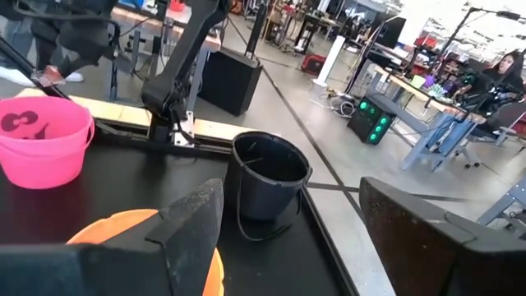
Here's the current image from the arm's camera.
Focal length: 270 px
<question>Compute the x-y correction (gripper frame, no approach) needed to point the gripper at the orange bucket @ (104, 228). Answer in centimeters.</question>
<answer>Left by 19.6 cm; down by 14.6 cm.</answer>
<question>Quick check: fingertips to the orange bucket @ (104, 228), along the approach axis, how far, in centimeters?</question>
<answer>16.1 cm.</answer>
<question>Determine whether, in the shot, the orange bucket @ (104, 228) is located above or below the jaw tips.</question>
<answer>Below.</answer>
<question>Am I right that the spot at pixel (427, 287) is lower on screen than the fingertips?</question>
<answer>Yes.</answer>
